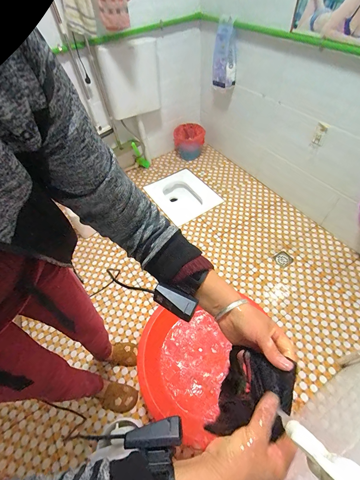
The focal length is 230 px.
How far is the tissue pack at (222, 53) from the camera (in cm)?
147.4
